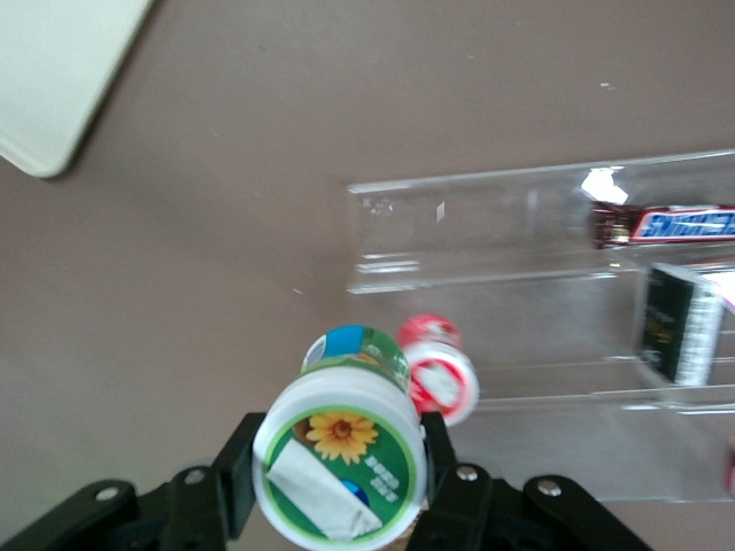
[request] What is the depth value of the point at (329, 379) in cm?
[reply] about 13.8 cm
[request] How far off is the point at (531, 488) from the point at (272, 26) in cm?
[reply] about 43.3 cm
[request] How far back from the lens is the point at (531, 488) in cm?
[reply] about 9.9 cm
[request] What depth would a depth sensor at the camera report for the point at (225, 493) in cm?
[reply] about 11.0 cm
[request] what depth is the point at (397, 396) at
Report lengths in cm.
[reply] about 13.9 cm
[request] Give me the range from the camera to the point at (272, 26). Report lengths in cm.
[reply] about 40.5 cm
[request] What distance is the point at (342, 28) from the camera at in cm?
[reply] about 40.0 cm
